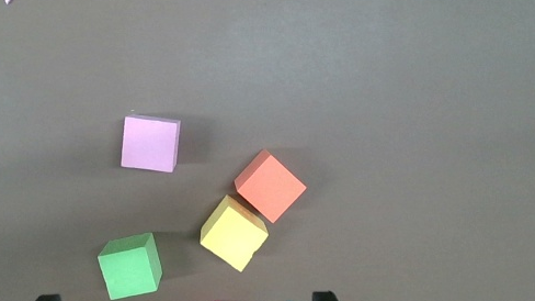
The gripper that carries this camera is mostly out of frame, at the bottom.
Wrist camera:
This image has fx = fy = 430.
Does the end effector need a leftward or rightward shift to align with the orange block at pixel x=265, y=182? right
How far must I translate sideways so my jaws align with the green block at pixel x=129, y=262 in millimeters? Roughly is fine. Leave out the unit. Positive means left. 91
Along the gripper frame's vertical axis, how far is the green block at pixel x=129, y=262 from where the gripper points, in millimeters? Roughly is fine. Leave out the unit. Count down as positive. 124
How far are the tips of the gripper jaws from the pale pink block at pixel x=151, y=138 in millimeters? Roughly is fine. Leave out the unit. 349
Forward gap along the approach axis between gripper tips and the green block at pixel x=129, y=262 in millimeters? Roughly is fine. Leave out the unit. 340
